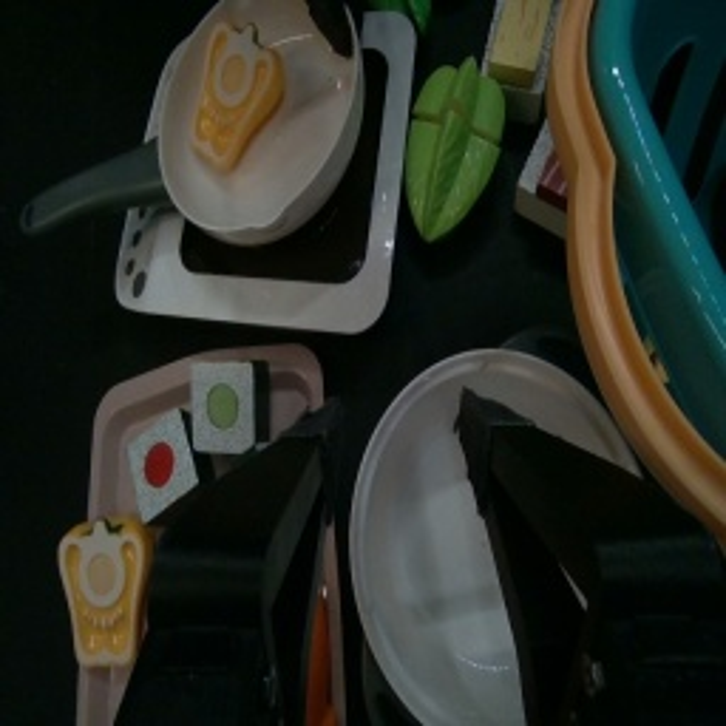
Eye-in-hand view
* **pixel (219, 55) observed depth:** 294 mm.
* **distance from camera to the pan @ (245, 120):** 289 mm.
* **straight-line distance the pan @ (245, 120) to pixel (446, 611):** 255 mm.
